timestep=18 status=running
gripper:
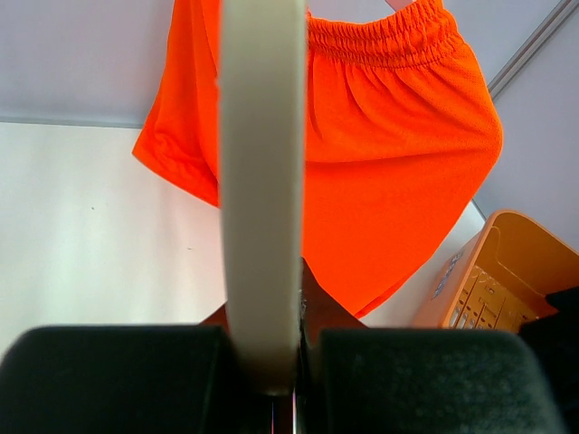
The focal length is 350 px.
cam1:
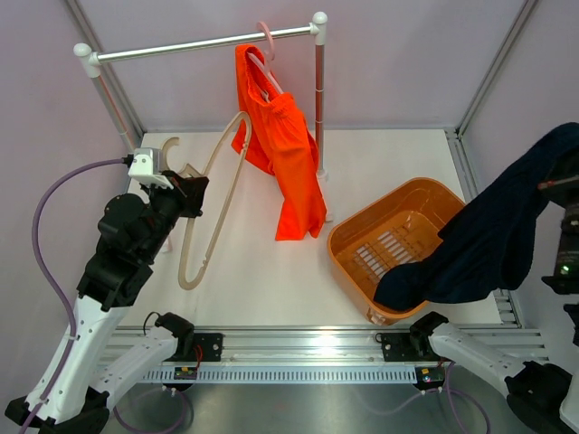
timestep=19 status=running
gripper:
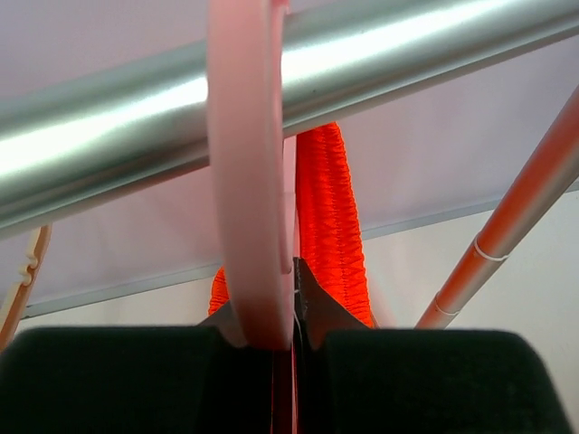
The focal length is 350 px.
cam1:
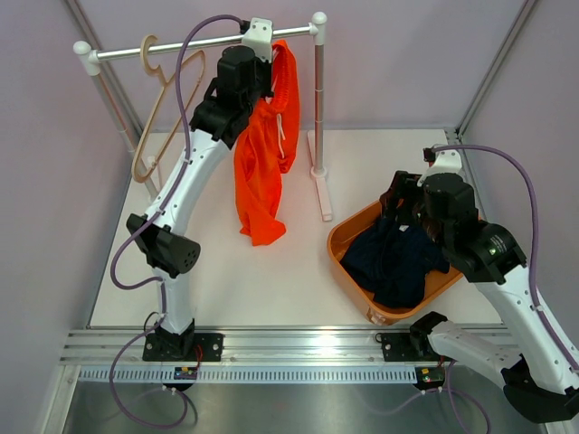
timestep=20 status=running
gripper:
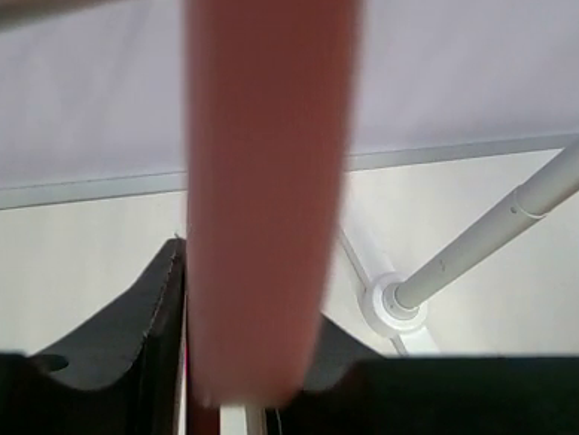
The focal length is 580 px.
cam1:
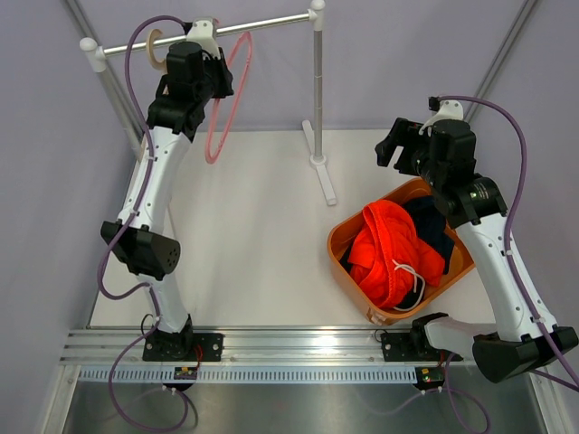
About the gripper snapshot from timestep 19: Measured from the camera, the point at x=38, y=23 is 271 millimeters away.
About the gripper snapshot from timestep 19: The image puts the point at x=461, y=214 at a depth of 642 millimeters.
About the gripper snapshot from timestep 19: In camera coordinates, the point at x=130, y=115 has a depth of 66 millimeters.
